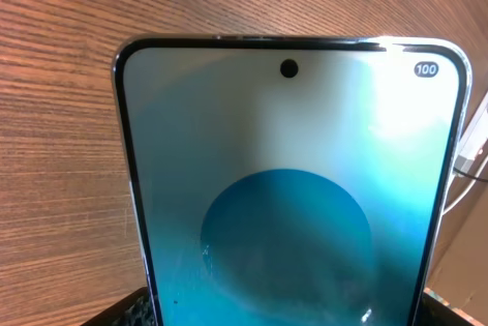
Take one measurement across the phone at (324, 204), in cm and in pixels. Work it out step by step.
Real size ~ 6.8 cm
Opposite edges: (134, 204), (441, 204)
Apparent size = 441 - 134 = 307 px
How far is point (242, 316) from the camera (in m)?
0.084
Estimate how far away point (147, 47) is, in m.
0.063
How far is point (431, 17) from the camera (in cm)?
29.5
